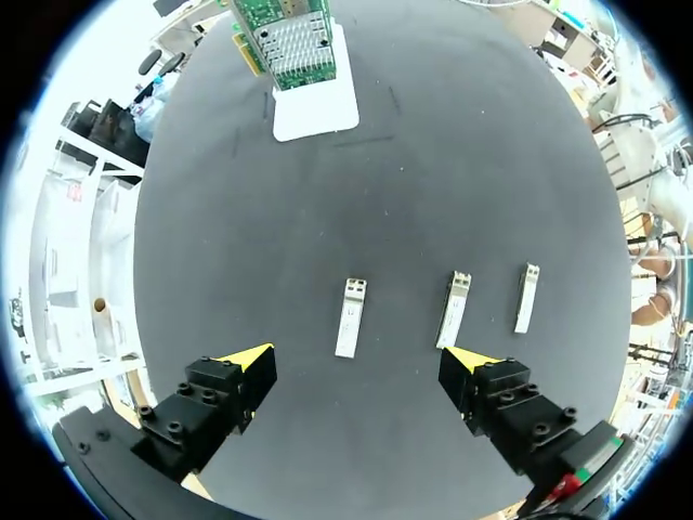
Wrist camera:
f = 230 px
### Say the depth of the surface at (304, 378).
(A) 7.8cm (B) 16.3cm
B

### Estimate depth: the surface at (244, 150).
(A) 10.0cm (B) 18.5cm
B

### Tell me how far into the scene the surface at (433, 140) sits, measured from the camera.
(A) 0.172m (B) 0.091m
A

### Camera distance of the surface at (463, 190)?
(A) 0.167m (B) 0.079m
A

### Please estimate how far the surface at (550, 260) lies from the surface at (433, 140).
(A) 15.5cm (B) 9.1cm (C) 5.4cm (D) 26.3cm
A

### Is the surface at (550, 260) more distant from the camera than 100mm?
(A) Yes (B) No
A

